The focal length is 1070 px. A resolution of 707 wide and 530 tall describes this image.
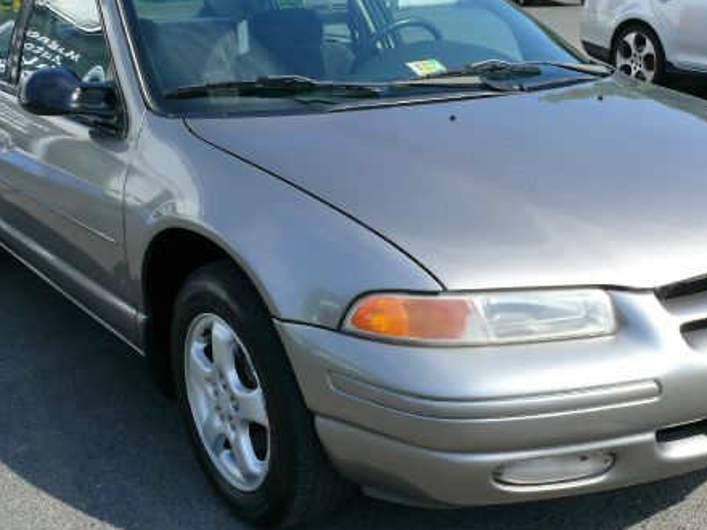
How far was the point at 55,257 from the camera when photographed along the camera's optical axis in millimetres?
3862

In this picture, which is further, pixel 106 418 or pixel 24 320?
pixel 24 320

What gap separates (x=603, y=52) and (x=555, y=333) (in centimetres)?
774

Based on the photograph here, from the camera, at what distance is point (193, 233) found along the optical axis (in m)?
2.95

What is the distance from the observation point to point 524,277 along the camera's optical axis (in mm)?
2370

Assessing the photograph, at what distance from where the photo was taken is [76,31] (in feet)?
12.2

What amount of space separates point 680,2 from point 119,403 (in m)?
6.59

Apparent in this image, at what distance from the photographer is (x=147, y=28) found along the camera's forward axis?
340cm

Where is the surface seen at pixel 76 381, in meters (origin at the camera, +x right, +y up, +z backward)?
(-1.02, -0.43, -4.00)

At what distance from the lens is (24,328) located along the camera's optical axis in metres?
4.59

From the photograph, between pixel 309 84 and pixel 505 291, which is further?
pixel 309 84

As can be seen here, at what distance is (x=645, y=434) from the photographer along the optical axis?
2373mm

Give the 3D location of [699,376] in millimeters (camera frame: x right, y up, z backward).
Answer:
(772, -249, -2346)

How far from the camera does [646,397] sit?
2326mm

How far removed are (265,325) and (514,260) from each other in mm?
645

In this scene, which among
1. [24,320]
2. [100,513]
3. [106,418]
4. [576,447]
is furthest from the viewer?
[24,320]

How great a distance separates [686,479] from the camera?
304 cm

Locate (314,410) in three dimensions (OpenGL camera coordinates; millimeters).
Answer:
(-91, -340, -2508)

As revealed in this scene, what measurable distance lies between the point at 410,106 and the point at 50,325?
85.2 inches

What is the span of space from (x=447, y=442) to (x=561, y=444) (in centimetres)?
25

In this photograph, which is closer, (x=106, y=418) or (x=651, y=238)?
(x=651, y=238)

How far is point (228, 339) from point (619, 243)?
3.47 ft

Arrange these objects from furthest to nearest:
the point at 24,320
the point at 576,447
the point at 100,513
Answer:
1. the point at 24,320
2. the point at 100,513
3. the point at 576,447
